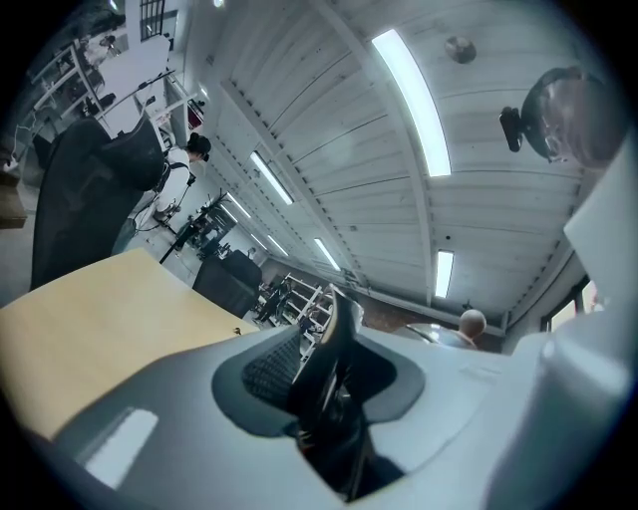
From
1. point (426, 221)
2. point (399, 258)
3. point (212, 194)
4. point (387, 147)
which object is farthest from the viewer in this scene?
point (212, 194)

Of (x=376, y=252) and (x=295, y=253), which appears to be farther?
(x=295, y=253)

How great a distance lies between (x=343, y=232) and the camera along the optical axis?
2471 millimetres

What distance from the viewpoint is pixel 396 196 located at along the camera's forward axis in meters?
1.390

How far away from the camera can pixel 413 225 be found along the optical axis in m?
1.517

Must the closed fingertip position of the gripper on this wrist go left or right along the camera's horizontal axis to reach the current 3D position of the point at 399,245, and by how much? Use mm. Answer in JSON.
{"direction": "right", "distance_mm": 1113}

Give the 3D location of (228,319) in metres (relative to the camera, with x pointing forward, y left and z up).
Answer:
(0.666, 0.451, -0.329)

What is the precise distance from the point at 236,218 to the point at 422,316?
4814 mm

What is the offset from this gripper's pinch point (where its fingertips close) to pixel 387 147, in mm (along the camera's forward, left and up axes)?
(947, -591, 972)

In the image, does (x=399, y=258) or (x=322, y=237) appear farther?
(x=322, y=237)

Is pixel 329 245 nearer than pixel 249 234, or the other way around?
pixel 329 245

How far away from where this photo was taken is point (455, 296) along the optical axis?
184.4cm

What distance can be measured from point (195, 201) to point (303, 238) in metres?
3.165

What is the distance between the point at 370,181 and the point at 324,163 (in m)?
0.574

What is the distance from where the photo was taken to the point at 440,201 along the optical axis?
1108 millimetres

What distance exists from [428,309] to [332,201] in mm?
2344

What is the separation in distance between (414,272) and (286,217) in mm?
2753

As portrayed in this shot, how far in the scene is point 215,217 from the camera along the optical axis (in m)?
3.398

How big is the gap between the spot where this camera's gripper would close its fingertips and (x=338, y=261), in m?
3.232

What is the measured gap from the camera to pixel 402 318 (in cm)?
254.6

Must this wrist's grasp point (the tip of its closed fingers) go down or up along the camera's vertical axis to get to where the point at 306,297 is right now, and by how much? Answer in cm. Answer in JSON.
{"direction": "down", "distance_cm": 103.2}

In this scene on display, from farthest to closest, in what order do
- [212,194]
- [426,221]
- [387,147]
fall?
[212,194] → [426,221] → [387,147]

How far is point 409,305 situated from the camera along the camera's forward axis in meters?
2.371

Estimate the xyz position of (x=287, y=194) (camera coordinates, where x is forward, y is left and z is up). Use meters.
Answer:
(2.076, 0.433, 0.879)

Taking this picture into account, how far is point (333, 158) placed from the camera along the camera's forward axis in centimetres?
146.3

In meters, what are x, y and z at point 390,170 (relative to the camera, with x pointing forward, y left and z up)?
(1.213, -0.680, 0.787)

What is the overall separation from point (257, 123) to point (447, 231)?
2.543 m
